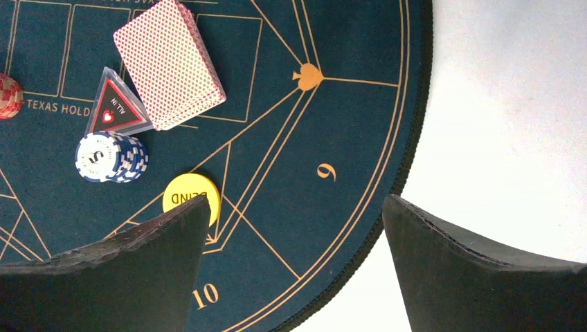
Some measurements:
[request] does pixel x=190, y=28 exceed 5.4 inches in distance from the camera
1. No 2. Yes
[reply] 2
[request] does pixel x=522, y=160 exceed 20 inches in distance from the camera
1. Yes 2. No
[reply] 2
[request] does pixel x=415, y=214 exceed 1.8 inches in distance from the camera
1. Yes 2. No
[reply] 1
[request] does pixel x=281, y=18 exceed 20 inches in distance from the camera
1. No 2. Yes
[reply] 1
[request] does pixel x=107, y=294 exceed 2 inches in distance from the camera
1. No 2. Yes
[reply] 2
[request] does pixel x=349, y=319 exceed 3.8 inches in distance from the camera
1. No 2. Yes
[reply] 2
